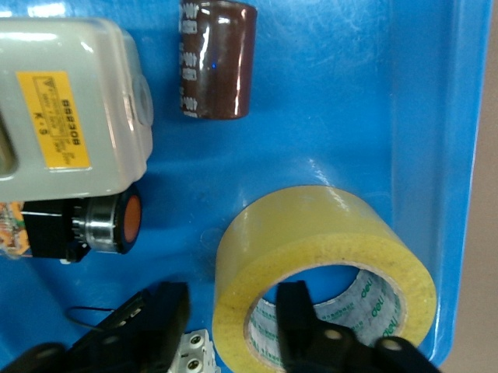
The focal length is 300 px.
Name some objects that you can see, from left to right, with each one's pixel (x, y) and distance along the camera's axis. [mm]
- white terminal block: [76, 112], 94 mm
- white terminal block: [195, 353], 192 mm
- brown cylindrical capacitor: [217, 44], 110 mm
- yellow tape roll: [284, 233], 136 mm
- blue plastic tray: [377, 101], 150 mm

